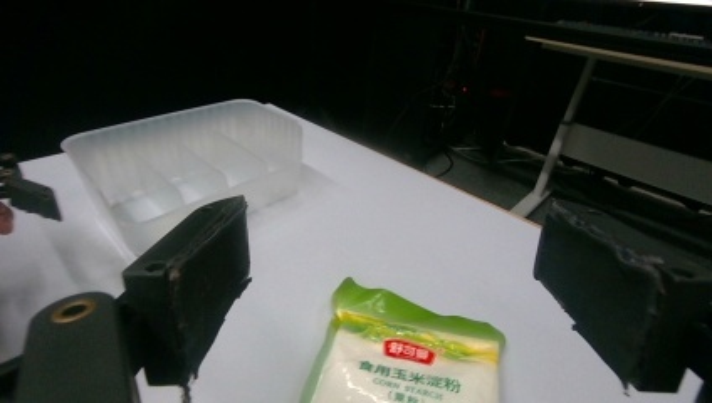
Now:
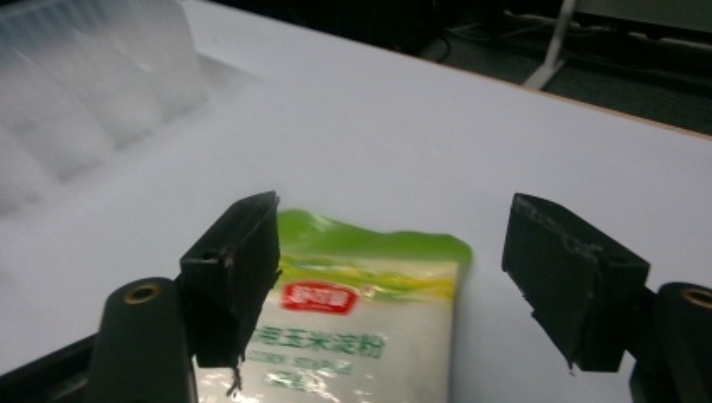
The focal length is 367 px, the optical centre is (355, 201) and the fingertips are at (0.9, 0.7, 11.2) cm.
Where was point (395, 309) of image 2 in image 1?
[462, 365]
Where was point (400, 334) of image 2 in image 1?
[469, 381]
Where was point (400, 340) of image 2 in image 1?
[469, 384]
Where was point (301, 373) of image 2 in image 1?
[411, 396]
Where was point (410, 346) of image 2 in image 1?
[476, 389]
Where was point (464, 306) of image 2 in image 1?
[504, 373]
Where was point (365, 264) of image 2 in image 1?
[437, 334]
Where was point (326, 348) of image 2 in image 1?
[423, 383]
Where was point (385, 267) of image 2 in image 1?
[450, 338]
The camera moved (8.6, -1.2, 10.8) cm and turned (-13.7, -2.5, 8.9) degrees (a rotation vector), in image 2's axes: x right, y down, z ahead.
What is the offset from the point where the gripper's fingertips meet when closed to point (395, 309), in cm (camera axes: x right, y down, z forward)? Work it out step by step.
In image 1: (462, 365)
Lens distortion: small
Corrected for the turn = (462, 365) rotated by (13.7, 2.5, -8.9) degrees = (488, 252)
Parallax in x = 488 − 395 = 93 px
Pixels from centre = 488 − 355 = 133 px
Depth = (focal length × move right − pixels from centre × move ahead) ÷ parallax = (367 × 8.6 − 133 × 10.8) ÷ 93 = (3156.2 − 1436.4) ÷ 93 = 1719.8 ÷ 93 = 18.5 cm
Right of the camera = (x − centre x) × depth ÷ focal length = (395 − 355) × 18.5 ÷ 367 = 2.0 cm
Down from the camera = (y − centre y) × depth ÷ focal length = (309 − 201) × 18.5 ÷ 367 = 5.4 cm
Offset = (right, down, depth) − fingertips = (2.0, 5.4, 18.5) − (0.9, 0.7, 11.2) = (1.1, 4.7, 7.3) cm
Would closing now pinch that exact spot? no
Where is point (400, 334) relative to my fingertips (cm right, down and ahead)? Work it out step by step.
In image 1: (469, 381)
Lens distortion: small
Corrected for the turn = (469, 381) rotated by (13.7, 2.5, -8.9) degrees = (496, 265)
Parallax in x = 496 − 400 = 96 px
Pixels from centre = 496 − 355 = 141 px
Depth = (focal length × move right − pixels from centre × move ahead) ÷ parallax = (367 × 8.6 − 141 × 10.8) ÷ 96 = (3156.2 − 1522.8) ÷ 96 = 1633.4 ÷ 96 = 17.0 cm
Right of the camera = (x − centre x) × depth ÷ focal length = (400 − 355) × 17.0 ÷ 367 = 2.1 cm
Down from the camera = (y − centre y) × depth ÷ focal length = (334 − 201) × 17.0 ÷ 367 = 6.2 cm
Offset = (right, down, depth) − fingertips = (2.1, 6.2, 17.0) − (0.9, 0.7, 11.2) = (1.2, 5.5, 5.8) cm
Would closing now pinch that exact spot? no
